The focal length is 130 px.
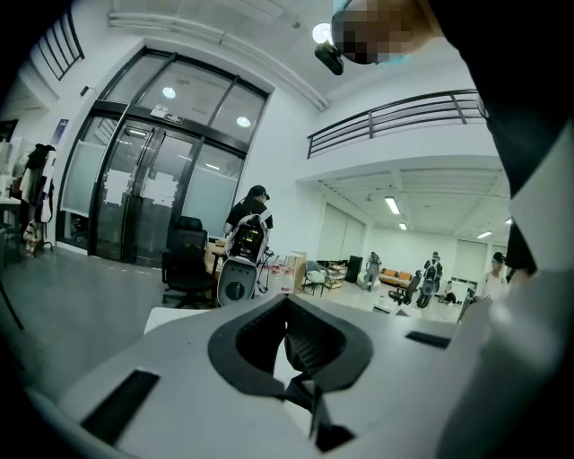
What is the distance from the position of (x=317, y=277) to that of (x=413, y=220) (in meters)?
4.20

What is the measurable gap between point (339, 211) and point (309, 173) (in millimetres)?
2108

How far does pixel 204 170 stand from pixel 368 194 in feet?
12.74

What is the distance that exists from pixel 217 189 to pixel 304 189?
1.95 meters

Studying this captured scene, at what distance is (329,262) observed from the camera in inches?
166.76

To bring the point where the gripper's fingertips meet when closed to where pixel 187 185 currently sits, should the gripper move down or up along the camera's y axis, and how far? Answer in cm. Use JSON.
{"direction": "up", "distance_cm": 84.4}

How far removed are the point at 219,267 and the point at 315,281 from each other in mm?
2185

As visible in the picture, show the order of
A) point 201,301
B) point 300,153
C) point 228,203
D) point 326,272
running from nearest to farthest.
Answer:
point 201,301, point 228,203, point 300,153, point 326,272

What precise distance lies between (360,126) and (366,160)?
2.860 feet

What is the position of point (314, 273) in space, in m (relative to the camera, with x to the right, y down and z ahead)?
(0.651, 1.045, 3.072)

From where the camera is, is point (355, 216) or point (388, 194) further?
point (355, 216)

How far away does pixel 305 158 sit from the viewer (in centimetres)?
309.9

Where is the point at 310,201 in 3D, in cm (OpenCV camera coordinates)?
(61.0, -72.4, 336.2)

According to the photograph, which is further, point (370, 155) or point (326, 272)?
point (326, 272)

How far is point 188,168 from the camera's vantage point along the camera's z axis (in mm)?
1984

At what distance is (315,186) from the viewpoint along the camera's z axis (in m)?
3.40

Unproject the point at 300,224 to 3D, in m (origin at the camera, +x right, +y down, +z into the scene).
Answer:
(0.343, -0.124, 3.250)

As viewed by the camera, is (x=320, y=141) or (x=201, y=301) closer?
(x=201, y=301)

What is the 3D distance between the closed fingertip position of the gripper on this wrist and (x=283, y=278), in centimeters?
211.3

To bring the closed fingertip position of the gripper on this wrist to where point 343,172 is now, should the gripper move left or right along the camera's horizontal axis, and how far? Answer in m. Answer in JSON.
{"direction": "right", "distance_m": 1.011}

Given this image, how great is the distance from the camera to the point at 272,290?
6.575 feet

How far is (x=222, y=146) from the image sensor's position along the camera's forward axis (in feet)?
7.45

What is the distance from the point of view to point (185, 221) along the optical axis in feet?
5.14

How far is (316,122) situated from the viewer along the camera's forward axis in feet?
10.19

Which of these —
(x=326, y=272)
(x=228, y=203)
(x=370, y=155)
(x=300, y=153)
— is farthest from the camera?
(x=326, y=272)

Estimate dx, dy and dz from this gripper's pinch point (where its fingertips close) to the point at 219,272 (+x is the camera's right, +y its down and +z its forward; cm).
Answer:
(-86.7, 48.8, 147.1)

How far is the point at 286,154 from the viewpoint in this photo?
2.80 metres
